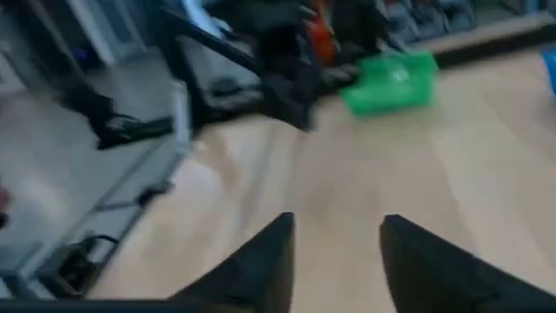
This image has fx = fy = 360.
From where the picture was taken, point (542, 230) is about 28.8 centimeters away.
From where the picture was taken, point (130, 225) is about 52.0 centimeters away.
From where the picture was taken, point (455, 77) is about 58.7 centimeters away.
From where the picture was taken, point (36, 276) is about 42.1 centimeters away.
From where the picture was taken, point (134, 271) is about 42.7 centimeters away.
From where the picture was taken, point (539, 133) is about 39.4 centimeters away.
